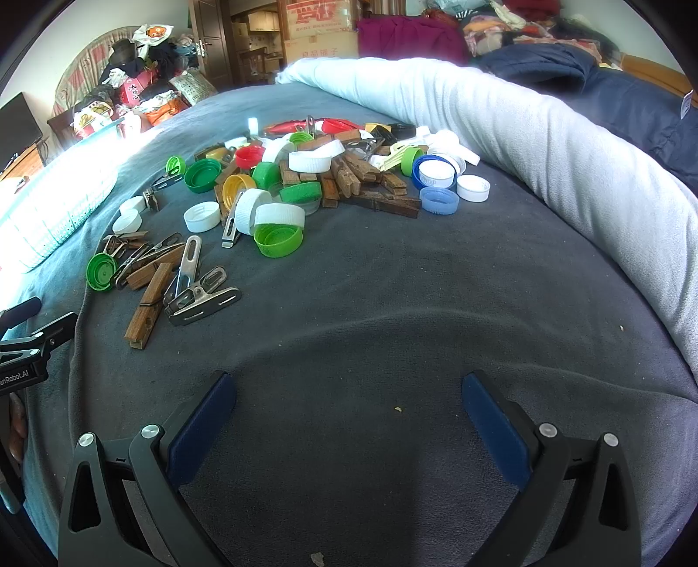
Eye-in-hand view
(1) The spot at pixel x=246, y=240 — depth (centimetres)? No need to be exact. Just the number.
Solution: 17
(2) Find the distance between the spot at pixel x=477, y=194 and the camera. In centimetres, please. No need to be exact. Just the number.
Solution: 19
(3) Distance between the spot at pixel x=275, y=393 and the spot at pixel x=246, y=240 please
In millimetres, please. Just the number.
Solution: 110
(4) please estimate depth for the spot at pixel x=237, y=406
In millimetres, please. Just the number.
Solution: 100
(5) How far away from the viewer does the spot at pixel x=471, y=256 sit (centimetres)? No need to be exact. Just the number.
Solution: 15
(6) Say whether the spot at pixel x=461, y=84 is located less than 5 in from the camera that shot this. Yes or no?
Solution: no
